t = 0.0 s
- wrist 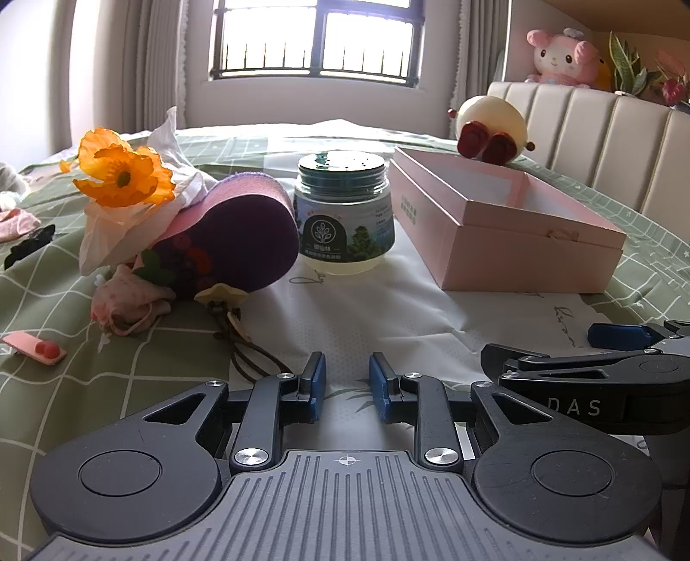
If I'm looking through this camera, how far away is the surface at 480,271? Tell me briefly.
0.22 metres or so.
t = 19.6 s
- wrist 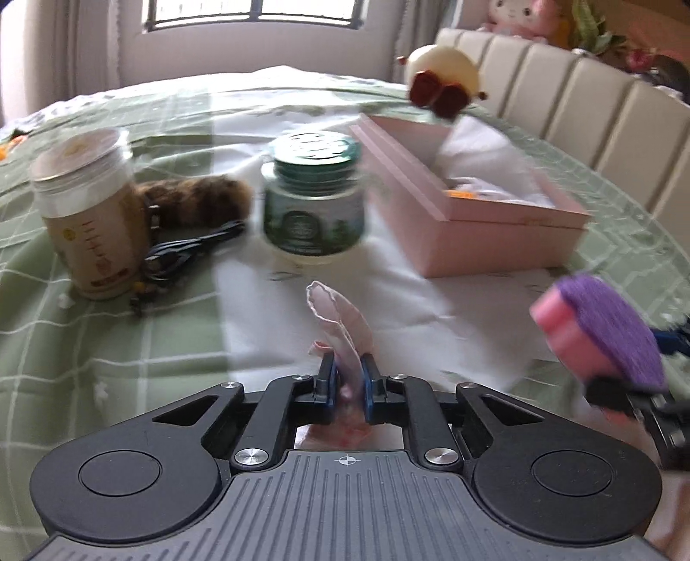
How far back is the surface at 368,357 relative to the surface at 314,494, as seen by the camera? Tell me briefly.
About 0.08 metres.
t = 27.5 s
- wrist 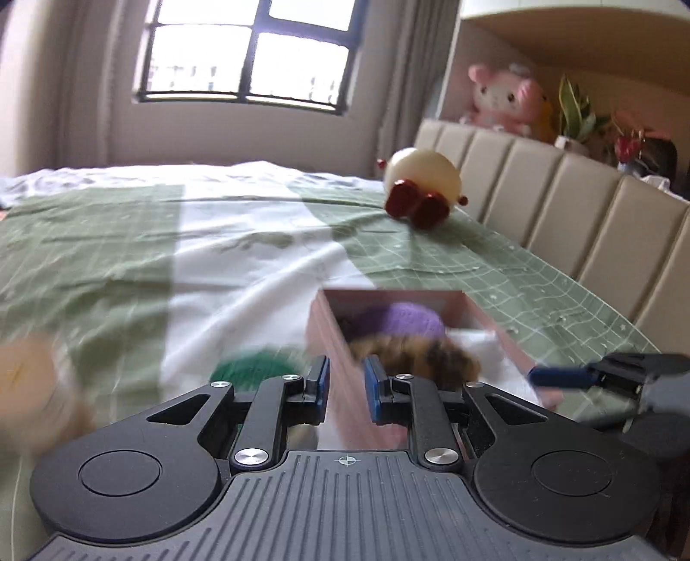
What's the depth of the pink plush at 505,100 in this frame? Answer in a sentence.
It's 1.05 metres away.
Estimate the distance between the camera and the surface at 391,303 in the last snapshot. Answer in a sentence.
I'd estimate 0.35 metres.
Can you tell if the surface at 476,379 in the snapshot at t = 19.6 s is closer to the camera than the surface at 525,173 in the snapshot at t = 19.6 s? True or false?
True
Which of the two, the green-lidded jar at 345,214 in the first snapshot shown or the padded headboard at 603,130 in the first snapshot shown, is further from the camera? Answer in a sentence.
The padded headboard, it's more distant.
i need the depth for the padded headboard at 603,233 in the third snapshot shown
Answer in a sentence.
Its depth is about 0.55 metres.
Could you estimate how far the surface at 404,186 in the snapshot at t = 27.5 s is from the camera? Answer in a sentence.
The depth is 0.78 metres.
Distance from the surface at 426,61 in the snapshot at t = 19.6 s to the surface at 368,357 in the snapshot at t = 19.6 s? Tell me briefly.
Best guess: 0.88 metres.
